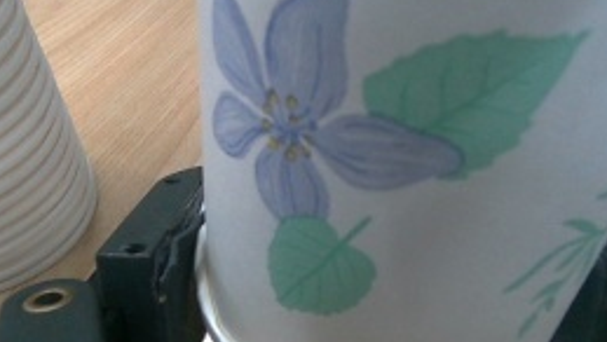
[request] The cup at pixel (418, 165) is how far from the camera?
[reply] about 4.5 cm
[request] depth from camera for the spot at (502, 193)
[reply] about 4.6 cm
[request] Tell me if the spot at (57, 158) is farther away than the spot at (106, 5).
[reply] no
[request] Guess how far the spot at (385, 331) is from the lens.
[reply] about 5.5 cm
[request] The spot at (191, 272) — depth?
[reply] about 7.9 cm
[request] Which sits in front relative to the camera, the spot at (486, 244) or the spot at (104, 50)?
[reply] the spot at (486, 244)
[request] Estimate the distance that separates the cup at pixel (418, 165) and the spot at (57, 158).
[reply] about 14.1 cm
